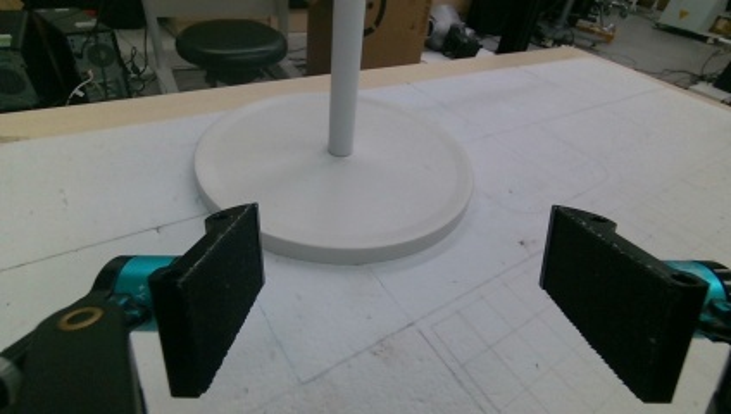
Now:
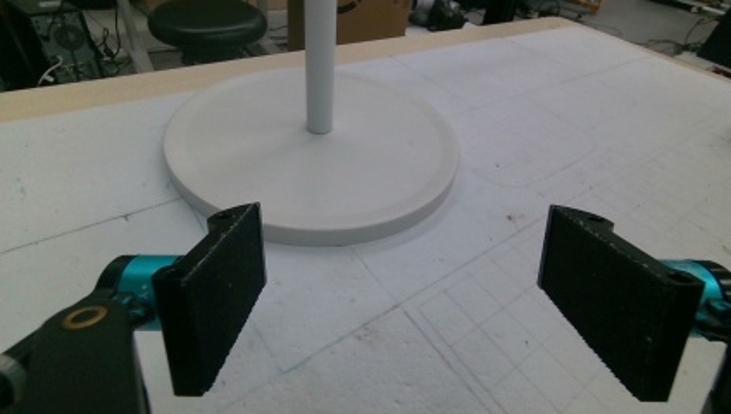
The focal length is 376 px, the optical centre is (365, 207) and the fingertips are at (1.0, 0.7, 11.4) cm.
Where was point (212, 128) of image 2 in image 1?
[240, 148]
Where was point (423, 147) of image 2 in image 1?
[438, 172]
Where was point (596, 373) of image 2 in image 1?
[606, 399]
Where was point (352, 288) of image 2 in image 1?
[369, 306]
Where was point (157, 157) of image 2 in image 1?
[188, 174]
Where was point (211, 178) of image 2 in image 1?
[237, 195]
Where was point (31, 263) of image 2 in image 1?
[72, 269]
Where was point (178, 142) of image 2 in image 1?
[207, 159]
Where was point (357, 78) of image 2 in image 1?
[376, 103]
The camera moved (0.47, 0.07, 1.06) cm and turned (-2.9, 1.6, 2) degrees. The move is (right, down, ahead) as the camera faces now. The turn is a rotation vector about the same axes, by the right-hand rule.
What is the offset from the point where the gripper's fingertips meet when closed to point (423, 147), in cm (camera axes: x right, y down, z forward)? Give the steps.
In image 1: (438, 172)
Lens distortion: small
With the camera's turn undone = (438, 172) rotated by (2.9, -1.6, -2) degrees = (426, 151)
Parallax in y = 151 - 147 = 4 px, too small to triangulate
Depth ≈ 27.6 cm
Right of the camera = (x - centre x) * depth / focal length = (423 - 365) * 27.6 / 376 = 4.3 cm
Down from the camera = (y - centre y) * depth / focal length = (147 - 207) * 27.6 / 376 = -4.4 cm
From the fingertips = (right, down, depth) - fingertips = (4.3, -4.4, 27.6) - (1.0, 0.7, 11.4) = (3.3, -5.1, 16.2) cm
Between the fingers? no
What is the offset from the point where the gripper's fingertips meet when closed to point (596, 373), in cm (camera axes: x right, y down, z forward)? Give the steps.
In image 1: (606, 399)
Lens distortion: small
With the camera's turn undone = (606, 399) rotated by (2.9, -1.6, -2) degrees = (592, 365)
Parallax in y = 365 - 373 = -8 px, too small to triangulate
Depth ≈ 17.1 cm
Right of the camera ≈ 10.6 cm
Down from the camera ≈ 7.7 cm
From the fingertips = (right, down, depth) - fingertips = (10.6, 7.7, 17.1) - (1.0, 0.7, 11.4) = (9.6, 7.0, 5.7) cm
Between the fingers? no
